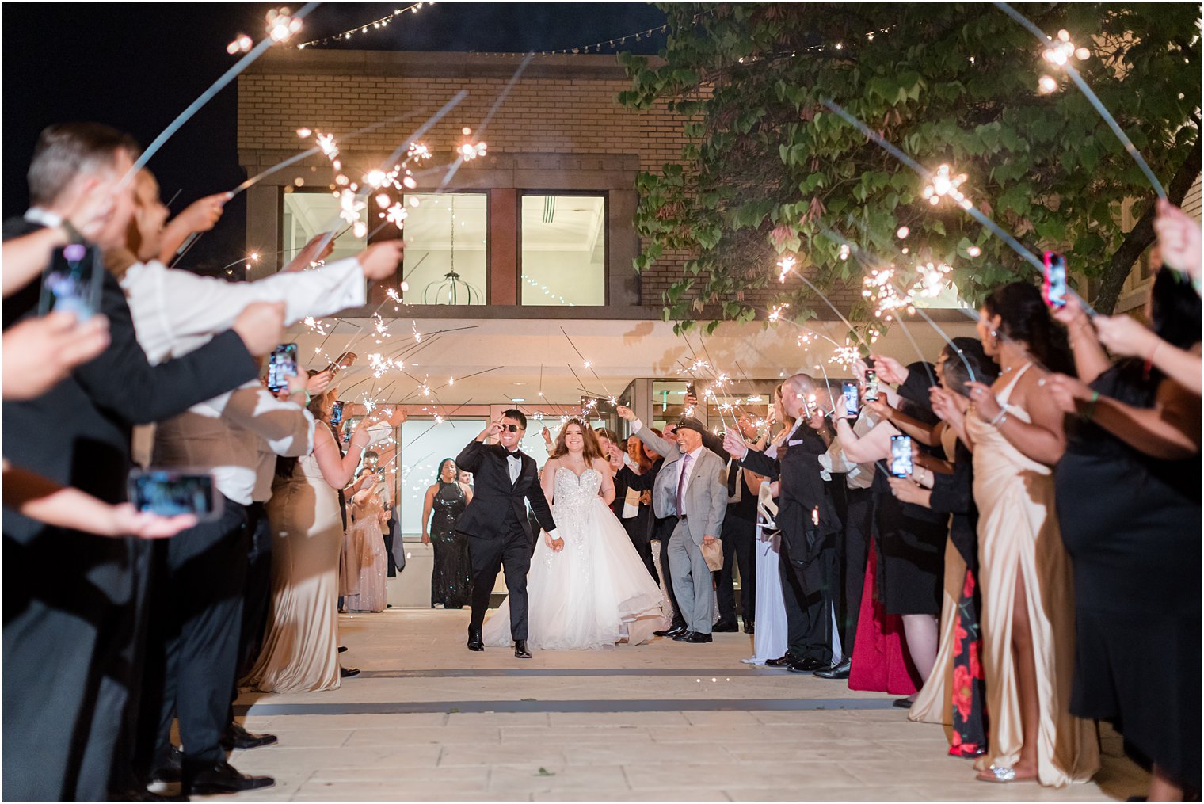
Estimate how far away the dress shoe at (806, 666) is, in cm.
730.9
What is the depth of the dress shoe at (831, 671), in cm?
703.9
